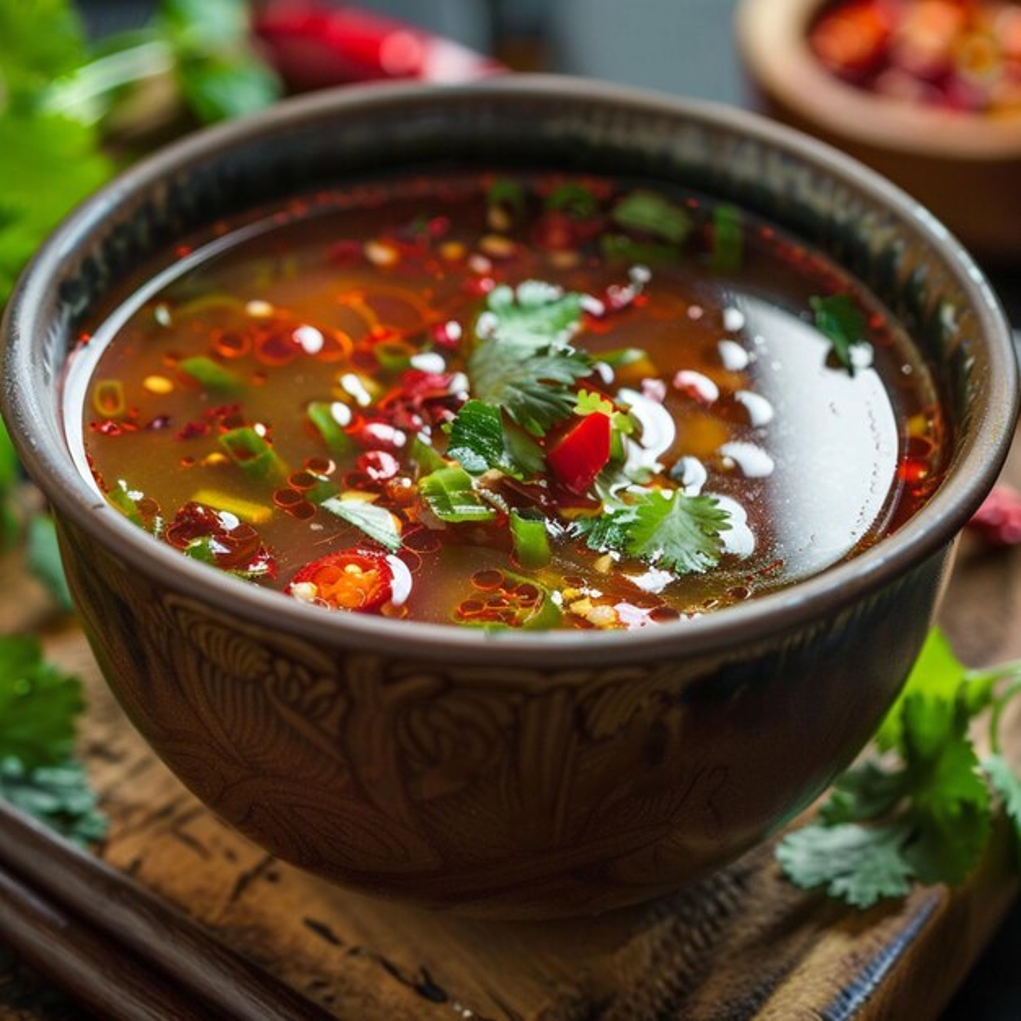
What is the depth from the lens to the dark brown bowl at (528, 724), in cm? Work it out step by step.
Opposite edges: (0, 402), (1019, 402)
True size across the view ≈ 14.7 cm
Apparent size = 1019 - 0 = 1019 px
Focal length ≈ 2660 px
Depth = focal length × true size / apparent size = 2660 × 14.7 / 1019 = 38.4 cm
